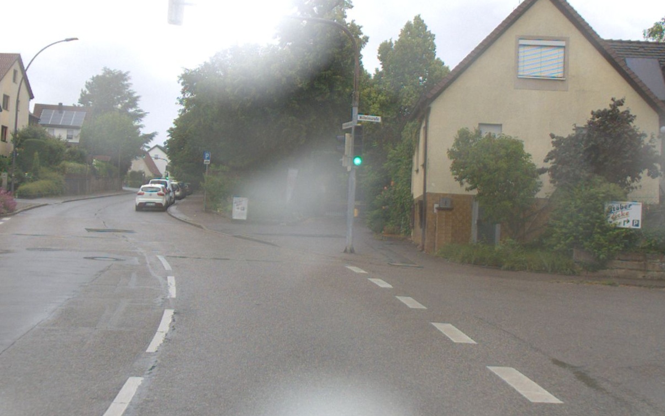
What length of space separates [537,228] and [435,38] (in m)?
38.2

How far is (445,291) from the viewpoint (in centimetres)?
1578

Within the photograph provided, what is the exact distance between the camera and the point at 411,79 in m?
60.0

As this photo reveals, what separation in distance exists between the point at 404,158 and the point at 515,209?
1016cm

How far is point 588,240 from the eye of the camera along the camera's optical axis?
2192cm

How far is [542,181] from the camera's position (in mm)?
27004

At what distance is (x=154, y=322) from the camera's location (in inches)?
400

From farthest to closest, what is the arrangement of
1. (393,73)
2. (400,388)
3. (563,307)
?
(393,73) → (563,307) → (400,388)

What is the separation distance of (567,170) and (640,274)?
2.92 metres

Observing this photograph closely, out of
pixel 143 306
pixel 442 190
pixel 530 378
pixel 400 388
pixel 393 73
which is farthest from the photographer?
pixel 393 73

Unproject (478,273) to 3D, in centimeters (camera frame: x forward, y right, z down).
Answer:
(2107, 337, 145)

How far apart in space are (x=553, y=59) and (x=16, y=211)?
24.3 m

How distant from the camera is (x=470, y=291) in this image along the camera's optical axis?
1605 centimetres

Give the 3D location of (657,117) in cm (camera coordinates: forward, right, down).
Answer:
(2711, 961, -256)

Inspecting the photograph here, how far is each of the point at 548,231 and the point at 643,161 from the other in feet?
9.61

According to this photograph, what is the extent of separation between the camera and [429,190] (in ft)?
88.7

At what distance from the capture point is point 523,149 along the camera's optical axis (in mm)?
24479

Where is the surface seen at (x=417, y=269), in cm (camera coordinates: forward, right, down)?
(2105, 197, 136)

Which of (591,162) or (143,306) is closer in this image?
(143,306)

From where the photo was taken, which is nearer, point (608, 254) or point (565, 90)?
point (608, 254)

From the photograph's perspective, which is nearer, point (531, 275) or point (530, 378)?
point (530, 378)

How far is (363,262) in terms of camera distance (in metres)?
21.7

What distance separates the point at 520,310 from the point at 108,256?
9.26m
